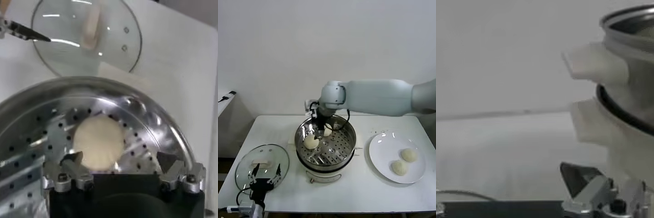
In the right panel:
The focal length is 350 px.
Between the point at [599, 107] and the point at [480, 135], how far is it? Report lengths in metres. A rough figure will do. 0.33 m.
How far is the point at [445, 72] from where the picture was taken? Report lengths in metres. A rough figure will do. 0.68 m.
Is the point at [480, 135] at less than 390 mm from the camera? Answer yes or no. No.
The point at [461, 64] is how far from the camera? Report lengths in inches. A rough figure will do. 27 in.
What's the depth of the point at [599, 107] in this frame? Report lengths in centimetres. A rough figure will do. 35 cm.
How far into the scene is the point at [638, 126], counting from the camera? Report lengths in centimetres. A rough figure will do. 30 cm.
